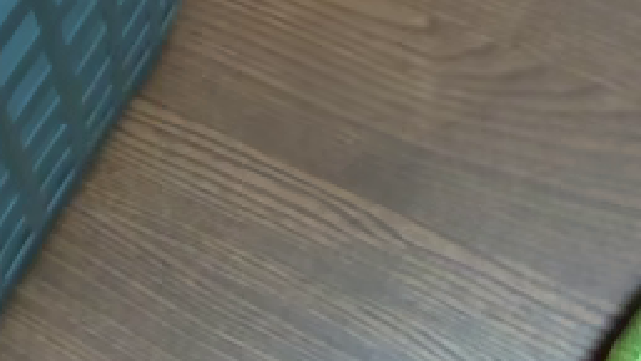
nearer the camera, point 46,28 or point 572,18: Point 46,28.
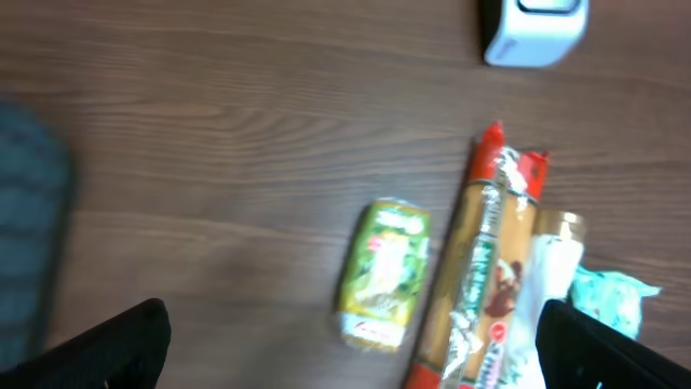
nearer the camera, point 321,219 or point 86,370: Point 86,370.
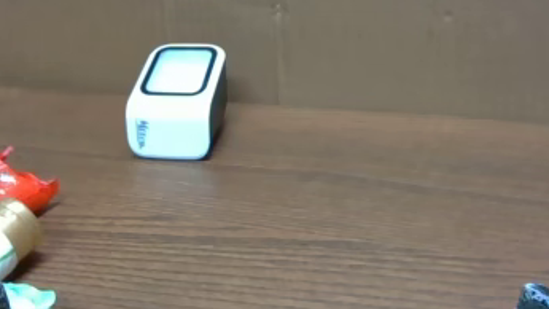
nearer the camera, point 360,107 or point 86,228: Point 86,228.
